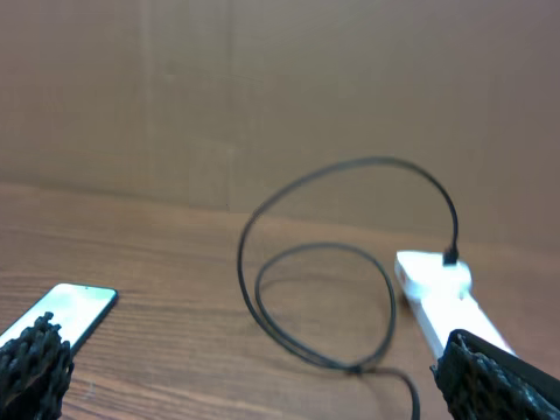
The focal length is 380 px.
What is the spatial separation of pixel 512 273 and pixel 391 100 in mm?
289

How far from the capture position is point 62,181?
2.274 ft

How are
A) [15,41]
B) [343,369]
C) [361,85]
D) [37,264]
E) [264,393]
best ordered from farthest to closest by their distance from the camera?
[15,41]
[361,85]
[37,264]
[343,369]
[264,393]

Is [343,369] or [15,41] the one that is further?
[15,41]

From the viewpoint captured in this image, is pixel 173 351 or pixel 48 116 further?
pixel 48 116

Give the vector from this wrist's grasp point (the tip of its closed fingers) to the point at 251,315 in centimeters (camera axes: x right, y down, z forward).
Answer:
(-2.6, 7.8, 30.9)

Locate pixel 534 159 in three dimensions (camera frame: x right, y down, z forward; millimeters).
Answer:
(362, -72, 554)

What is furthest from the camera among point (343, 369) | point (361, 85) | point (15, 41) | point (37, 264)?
point (15, 41)

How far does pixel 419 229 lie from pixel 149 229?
42.5 centimetres

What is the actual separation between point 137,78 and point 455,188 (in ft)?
1.732

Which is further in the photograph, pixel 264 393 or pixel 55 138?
pixel 55 138

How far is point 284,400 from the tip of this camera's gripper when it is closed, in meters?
0.248

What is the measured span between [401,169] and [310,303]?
27.5 cm

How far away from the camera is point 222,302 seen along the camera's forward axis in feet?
1.381

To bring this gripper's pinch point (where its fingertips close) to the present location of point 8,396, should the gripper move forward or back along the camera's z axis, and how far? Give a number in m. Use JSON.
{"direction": "back", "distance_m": 0.026}

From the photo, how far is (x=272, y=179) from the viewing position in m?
0.626

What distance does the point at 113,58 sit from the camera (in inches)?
23.27

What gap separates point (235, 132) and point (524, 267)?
46.4 cm

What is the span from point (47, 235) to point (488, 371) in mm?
589

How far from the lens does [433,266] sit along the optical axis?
41.3 cm

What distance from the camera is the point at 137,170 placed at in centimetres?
65.9

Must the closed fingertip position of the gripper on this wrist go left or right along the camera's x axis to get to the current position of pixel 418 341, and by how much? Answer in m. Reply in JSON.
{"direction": "right", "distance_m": 0.144}

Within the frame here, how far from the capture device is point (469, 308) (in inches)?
15.68

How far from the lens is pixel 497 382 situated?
0.250 ft

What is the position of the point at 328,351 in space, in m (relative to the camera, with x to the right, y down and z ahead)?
(0.046, 0.135, 0.364)

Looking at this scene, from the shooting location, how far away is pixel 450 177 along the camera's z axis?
1.908ft

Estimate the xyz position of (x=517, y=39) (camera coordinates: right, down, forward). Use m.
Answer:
(0.308, -0.222, 0.503)
